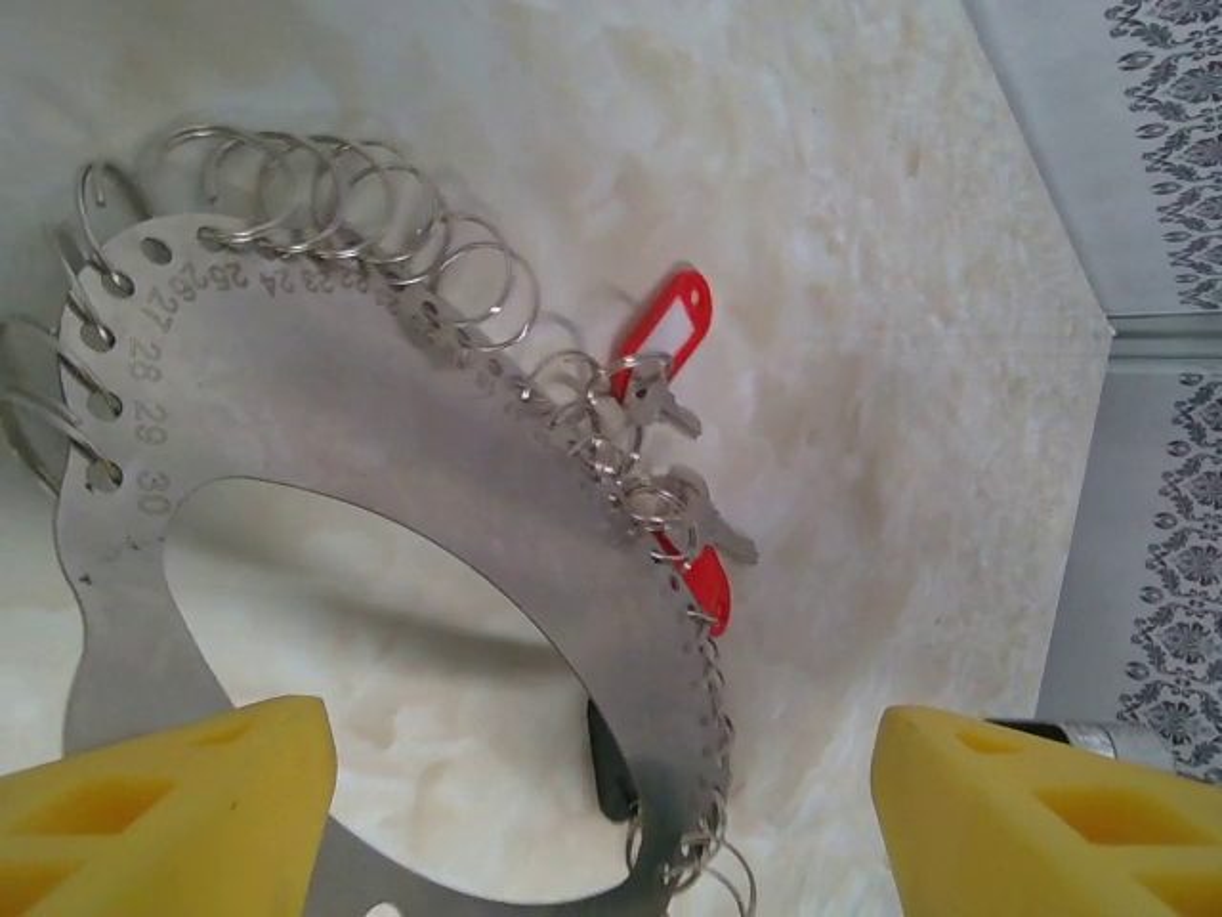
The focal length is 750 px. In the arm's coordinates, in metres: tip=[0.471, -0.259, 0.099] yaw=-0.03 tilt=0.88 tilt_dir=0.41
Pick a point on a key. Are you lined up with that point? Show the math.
Key: pixel (715, 533)
Going straight down, the gripper lands at: (305, 603)
Gap right in the image ~ 0.132 m
Gap up in the image ~ -0.005 m, after correcting for the viewing angle (in raw pixels, the point is above the landing spot)
Image right, in the arm's axes = (cos(yaw), sin(yaw)) = (cos(-0.03), sin(-0.03)) = (1.000, -0.030)
Image up, in the arm's axes = (-sin(yaw), cos(yaw)) = (0.030, 1.000)
Move = gap right * image right + gap up * image up = 0.132 * (1.000, -0.030) + (-0.005) * (0.030, 1.000) = (0.132, -0.009) m
Goal = tip + move = (0.471, -0.259) + (0.132, -0.009) = (0.603, -0.268) m
Distance to move = sqrt(0.132**2 + (-0.009)**2) = 0.132 m
Lined up (within 0.02 m)? 0.132 >= 0.02, so no
